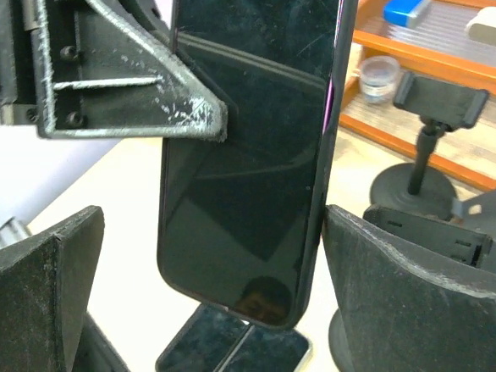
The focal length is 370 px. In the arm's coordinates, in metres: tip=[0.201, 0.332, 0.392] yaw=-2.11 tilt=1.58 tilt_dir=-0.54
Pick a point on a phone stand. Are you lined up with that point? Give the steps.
Phone stand: at (411, 189)
Spot straight below the gripper: (220, 227)
Offset right in the image ≈ 0.183 m
Offset up in the image ≈ 0.218 m
Image right, in the arm's axes = (cos(yaw), sin(yaw)) = (cos(-2.11), sin(-2.11)) = (-0.513, -0.858)
Image up, in the arm's axes = (-sin(yaw), cos(yaw)) = (0.858, -0.513)
Move = offset right × image right + offset up × image up = 0.183 × (-0.513, -0.858) + 0.218 × (0.858, -0.513) = (0.093, -0.269) m
Target = tip + move = (0.201, 0.332) + (0.093, -0.269) = (0.294, 0.063) m
Length of the move = √(0.093² + (-0.269)²) = 0.285 m
Lined up (within 0.02 m)? 0.285 ≥ 0.02, so no
